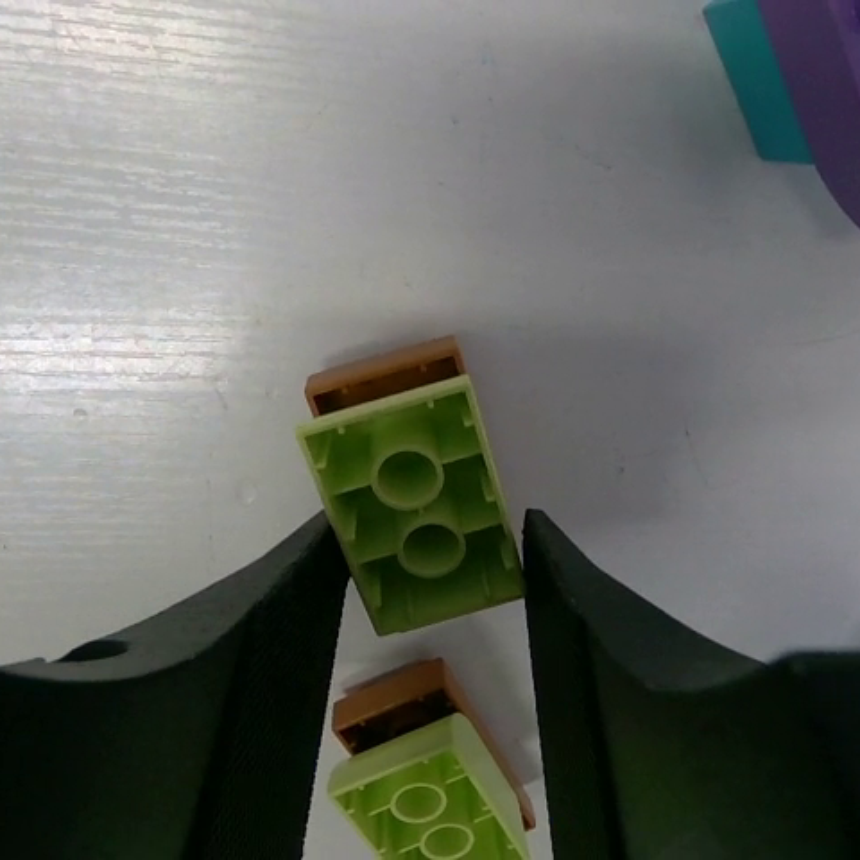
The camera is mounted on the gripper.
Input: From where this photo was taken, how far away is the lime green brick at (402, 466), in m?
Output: 0.125 metres
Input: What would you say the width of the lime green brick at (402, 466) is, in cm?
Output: 3.0 centimetres
